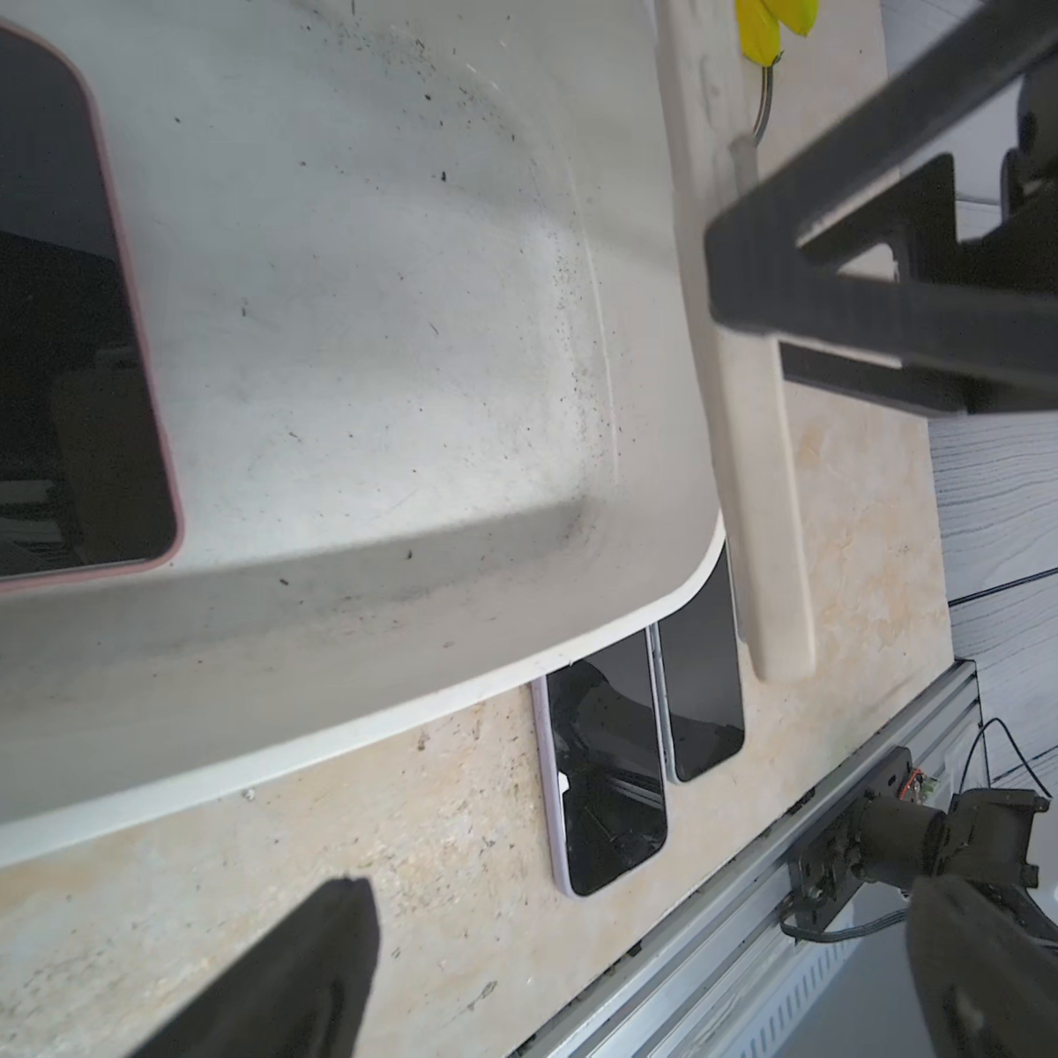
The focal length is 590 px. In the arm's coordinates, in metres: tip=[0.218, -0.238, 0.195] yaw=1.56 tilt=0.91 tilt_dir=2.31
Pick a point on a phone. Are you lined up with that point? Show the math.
Phone: at (595, 699)
Where the gripper would land if it went straight down: (297, 730)
Error right in the image ≈ 0.139 m
Error up in the image ≈ 0.000 m
Image right, in the arm's axes = (cos(yaw), sin(yaw)) = (cos(1.56), sin(1.56)) = (0.011, 1.000)
Image up, in the arm's axes = (-sin(yaw), cos(yaw)) = (-1.000, 0.011)
Move = error right · image right + error up · image up = 0.139 · (0.011, 1.000) + 0.000 · (-1.000, 0.011) = (0.002, 0.139) m
New position = tip + move = (0.218, -0.238) + (0.002, 0.139) = (0.220, -0.099) m
Length of the move = √(0.002² + 0.139²) = 0.139 m
Lined up (within 0.02 m)? 0.139 ≥ 0.02, so no
